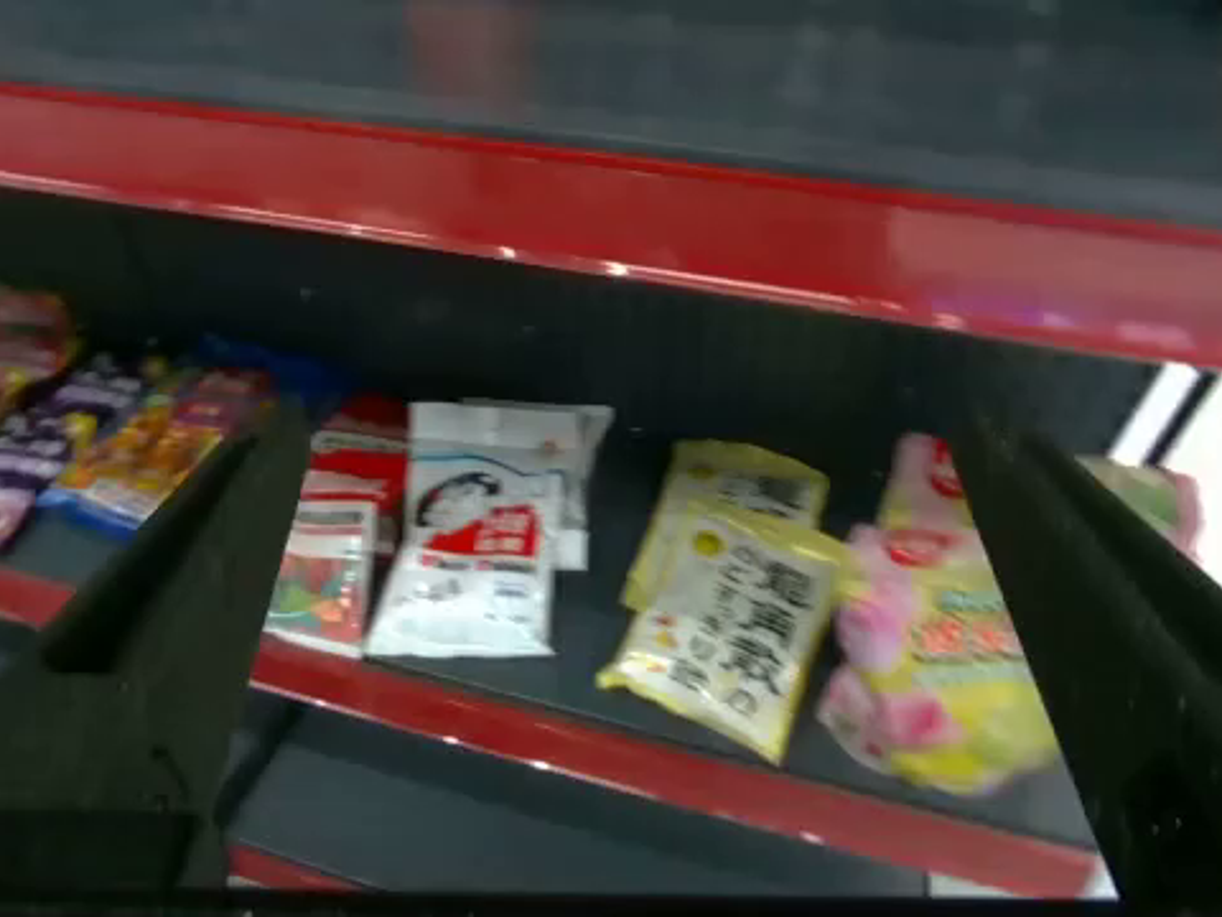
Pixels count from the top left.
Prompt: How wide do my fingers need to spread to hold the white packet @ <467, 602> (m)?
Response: 0.112 m

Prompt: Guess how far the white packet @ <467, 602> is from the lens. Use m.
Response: 0.618 m

